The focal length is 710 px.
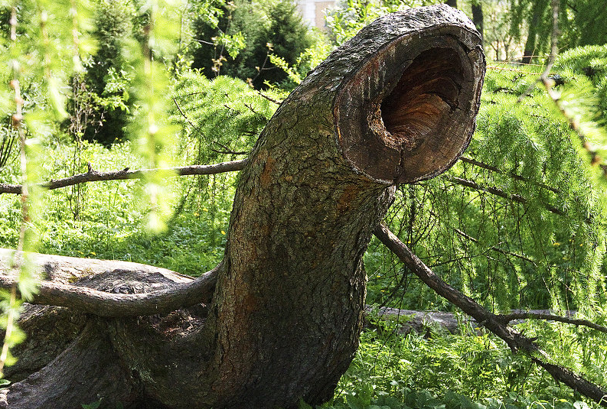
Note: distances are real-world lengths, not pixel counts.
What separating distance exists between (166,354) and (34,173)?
2403 millimetres

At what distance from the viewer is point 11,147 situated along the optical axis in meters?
9.49

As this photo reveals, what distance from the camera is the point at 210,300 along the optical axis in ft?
11.9

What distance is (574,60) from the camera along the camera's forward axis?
366cm

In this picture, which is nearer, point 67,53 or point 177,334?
point 67,53

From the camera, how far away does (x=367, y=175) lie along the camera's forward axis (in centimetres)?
248

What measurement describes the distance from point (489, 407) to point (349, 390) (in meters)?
0.70

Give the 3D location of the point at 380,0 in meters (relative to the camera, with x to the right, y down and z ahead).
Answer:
(0.88, -2.37, 8.28)

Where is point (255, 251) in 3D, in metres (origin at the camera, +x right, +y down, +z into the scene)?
(-0.20, 0.20, 2.96)

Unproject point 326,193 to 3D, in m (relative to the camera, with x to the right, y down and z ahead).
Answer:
(0.08, -0.04, 2.67)

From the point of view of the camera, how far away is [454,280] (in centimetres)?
589

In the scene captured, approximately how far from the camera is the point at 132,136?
0.99 meters

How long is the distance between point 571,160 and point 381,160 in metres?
1.05

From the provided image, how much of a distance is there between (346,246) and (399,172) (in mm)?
578

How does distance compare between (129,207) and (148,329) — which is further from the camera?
(129,207)

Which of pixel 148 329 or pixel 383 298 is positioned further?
pixel 383 298

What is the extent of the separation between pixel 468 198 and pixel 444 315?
59.4 inches

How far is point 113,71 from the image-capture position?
8.37m

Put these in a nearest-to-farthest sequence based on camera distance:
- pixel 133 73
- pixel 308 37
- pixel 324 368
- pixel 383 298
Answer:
pixel 133 73
pixel 324 368
pixel 383 298
pixel 308 37

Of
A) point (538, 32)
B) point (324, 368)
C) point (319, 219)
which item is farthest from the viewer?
point (538, 32)

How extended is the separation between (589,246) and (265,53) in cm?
1332

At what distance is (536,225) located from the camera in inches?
134

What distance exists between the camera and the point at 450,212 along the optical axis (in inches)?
153
